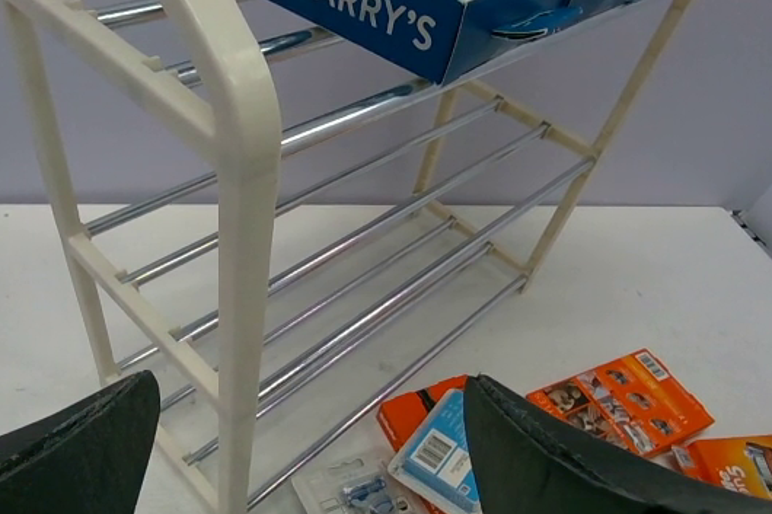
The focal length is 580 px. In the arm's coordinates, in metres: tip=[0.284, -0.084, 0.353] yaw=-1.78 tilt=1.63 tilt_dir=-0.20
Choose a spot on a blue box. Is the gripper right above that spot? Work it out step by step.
Blue box: pixel (437, 19)
Spot straight below the gripper: below the picture
Gap right in the picture ≈ 0.036 m
Gap up in the picture ≈ 0.144 m
Picture right, in the arm's axes = (cos(yaw), sin(yaw)) = (cos(-1.78), sin(-1.78)) = (-0.208, -0.978)
Picture up, in the arm's axes = (-sin(yaw), cos(yaw)) = (0.978, -0.208)
Move = gap right · picture right + gap up · picture up = 0.036 · (-0.208, -0.978) + 0.144 · (0.978, -0.208) = (0.133, -0.065) m
New position = tip + move = (0.284, -0.084) + (0.133, -0.065) = (0.417, -0.149) m
Length of the move = √(0.133² + (-0.065)²) = 0.148 m
Lined up (within 0.02 m)? 0.148 ≥ 0.02, so no
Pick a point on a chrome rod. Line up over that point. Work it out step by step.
Chrome rod: pixel (353, 420)
Spot straight below the gripper: below the picture
Gap right in the picture ≈ 0.071 m
Gap up in the picture ≈ 0.206 m
Picture right, in the arm's axes = (cos(yaw), sin(yaw)) = (cos(-1.78), sin(-1.78)) = (-0.208, -0.978)
Picture up, in the arm's axes = (-sin(yaw), cos(yaw)) = (0.978, -0.208)
Move = gap right · picture right + gap up · picture up = 0.071 · (-0.208, -0.978) + 0.206 · (0.978, -0.208) = (0.187, -0.112) m
New position = tip + move = (0.284, -0.084) + (0.187, -0.112) = (0.471, -0.196) m
Length of the move = √(0.187² + (-0.112)²) = 0.218 m
Lined up already (within 0.02 m)? 0.218 ≥ 0.02, so no
